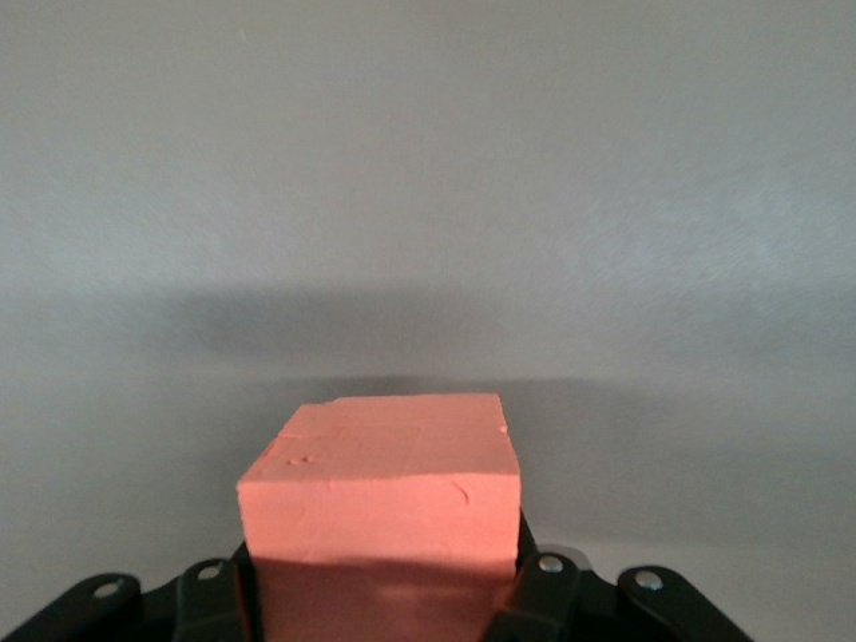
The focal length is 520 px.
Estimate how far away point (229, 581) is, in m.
0.108
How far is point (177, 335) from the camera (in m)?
0.240
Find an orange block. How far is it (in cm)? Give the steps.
Position in the image: (381, 500)
Edges: (242, 518), (518, 518)
Size in the image = 518 - 242 = 276 px
True size ~ 5.9 cm
Depth = focal length * true size / size in the image = 520 * 5.9 / 276 = 11.1 cm
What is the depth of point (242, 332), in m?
0.237
